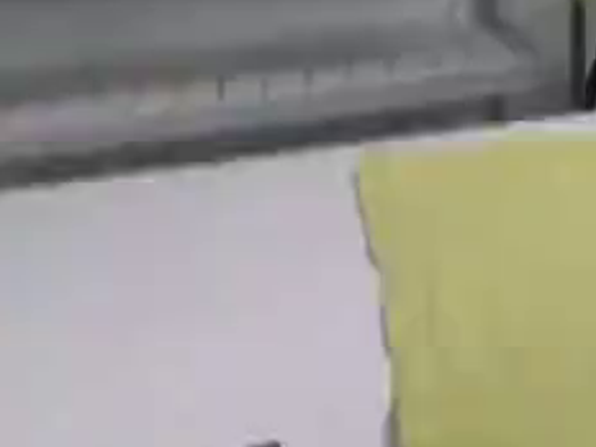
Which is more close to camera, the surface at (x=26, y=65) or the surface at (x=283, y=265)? The closer one is the surface at (x=283, y=265).
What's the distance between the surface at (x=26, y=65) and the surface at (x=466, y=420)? My estimate is 125.4 centimetres.
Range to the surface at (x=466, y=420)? I'd estimate 31.9 centimetres.
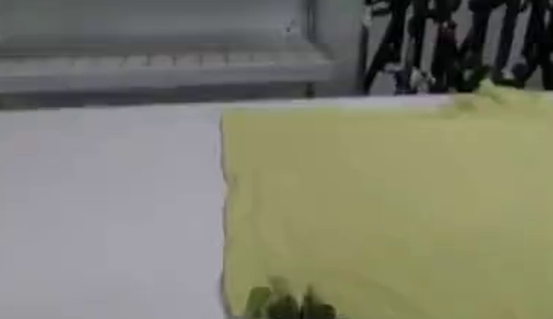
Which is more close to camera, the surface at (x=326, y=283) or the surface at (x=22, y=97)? The closer one is the surface at (x=326, y=283).
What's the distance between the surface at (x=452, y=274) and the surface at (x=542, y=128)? My estimate is 32.1 centimetres.
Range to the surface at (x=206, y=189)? I'd estimate 40.0 centimetres.
